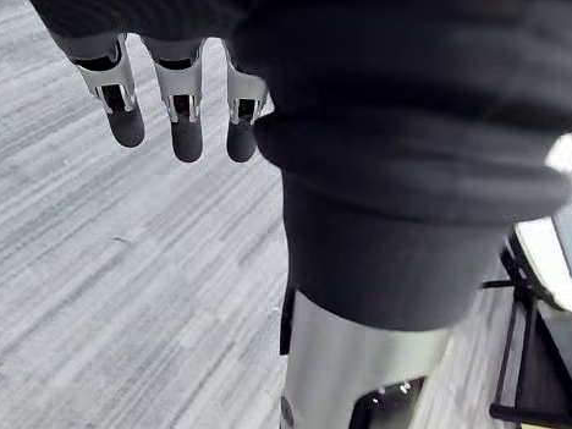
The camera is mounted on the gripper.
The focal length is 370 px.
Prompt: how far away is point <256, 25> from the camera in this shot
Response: Roughly 6.2 cm from the viewpoint.

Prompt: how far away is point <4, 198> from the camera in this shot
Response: Roughly 52.5 cm from the viewpoint.

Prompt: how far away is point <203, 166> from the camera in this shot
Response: Roughly 76.4 cm from the viewpoint.

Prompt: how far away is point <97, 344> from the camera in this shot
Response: Roughly 56.8 cm from the viewpoint.

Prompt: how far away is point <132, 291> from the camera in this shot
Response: Roughly 62.0 cm from the viewpoint.

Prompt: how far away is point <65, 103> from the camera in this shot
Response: Roughly 60.8 cm from the viewpoint.

